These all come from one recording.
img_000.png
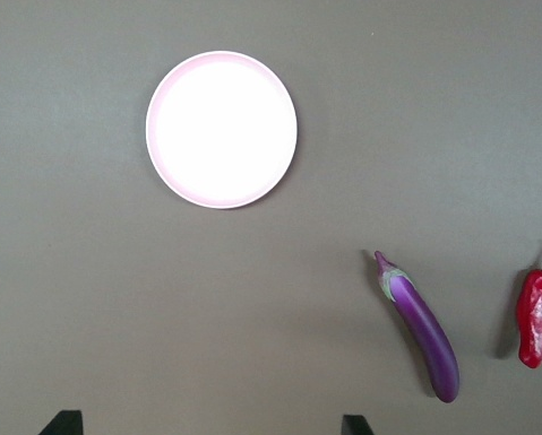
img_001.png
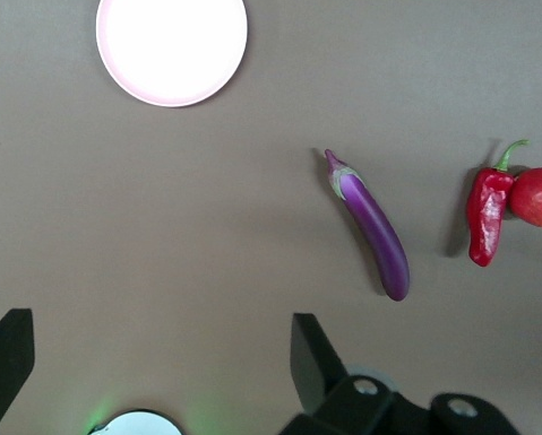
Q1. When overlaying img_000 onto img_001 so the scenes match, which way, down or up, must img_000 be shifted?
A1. Up

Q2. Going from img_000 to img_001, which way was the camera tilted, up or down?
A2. Down

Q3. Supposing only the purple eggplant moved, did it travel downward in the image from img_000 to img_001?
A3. No

